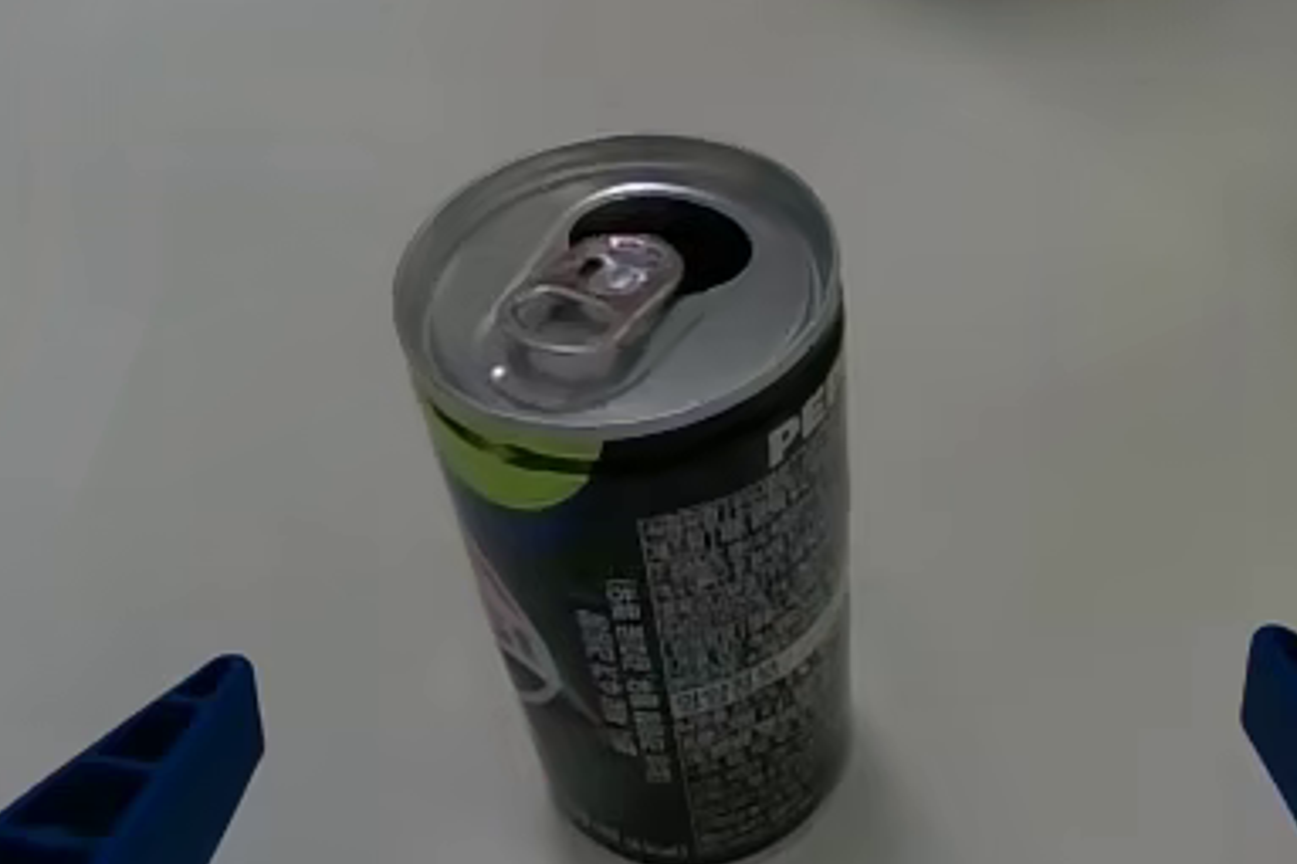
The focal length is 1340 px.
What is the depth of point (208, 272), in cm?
31.5
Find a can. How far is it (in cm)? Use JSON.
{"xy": [641, 540], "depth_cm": 15.1}
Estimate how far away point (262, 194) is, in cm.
33.7
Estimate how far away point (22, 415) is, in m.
0.281
